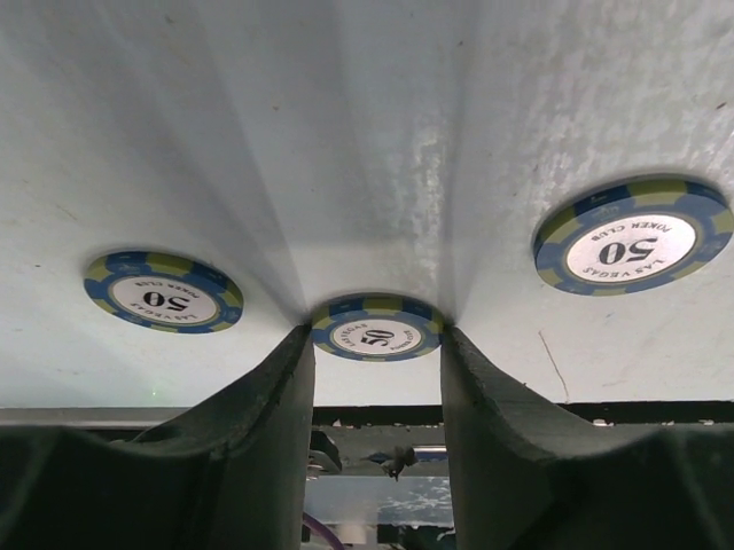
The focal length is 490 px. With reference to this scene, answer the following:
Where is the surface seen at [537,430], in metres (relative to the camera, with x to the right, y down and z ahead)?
(0.025, 0.023, 0.071)

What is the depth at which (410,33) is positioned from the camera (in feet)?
0.223

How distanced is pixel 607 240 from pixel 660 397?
131mm

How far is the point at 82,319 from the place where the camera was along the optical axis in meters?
0.151

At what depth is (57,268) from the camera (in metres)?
0.126

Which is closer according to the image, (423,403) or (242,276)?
(242,276)

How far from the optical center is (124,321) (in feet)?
0.496

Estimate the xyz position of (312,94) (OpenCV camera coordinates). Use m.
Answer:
(-0.008, -0.028, 0.078)

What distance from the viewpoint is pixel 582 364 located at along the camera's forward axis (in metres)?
0.170

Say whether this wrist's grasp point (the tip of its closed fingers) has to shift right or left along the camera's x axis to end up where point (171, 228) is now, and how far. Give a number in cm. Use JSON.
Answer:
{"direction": "left", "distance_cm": 4.6}

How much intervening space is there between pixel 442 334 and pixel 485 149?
68mm

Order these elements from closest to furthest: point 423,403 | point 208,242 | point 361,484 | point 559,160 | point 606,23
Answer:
point 606,23 → point 559,160 → point 208,242 → point 423,403 → point 361,484

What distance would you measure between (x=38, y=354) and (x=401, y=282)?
0.451 feet

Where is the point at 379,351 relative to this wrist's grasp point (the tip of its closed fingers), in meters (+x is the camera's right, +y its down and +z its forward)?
(0.000, 0.006, 0.008)

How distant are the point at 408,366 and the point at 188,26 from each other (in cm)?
13.2

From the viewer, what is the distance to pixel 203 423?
3.09 inches

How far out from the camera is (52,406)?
0.234 m

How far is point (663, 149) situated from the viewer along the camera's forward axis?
0.084 m

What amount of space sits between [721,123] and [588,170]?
0.070 ft

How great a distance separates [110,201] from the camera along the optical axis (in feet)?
0.335

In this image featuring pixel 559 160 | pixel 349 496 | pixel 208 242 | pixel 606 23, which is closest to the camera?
pixel 606 23

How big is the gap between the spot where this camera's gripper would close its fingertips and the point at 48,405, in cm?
17.7

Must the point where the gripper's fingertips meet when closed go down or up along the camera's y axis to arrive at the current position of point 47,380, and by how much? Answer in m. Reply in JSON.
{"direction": "down", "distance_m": 0.024}

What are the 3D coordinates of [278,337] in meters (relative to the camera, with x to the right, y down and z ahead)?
(-0.028, 0.020, 0.157)

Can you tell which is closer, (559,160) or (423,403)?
(559,160)

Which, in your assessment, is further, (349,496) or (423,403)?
(349,496)

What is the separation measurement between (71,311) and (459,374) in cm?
11.4
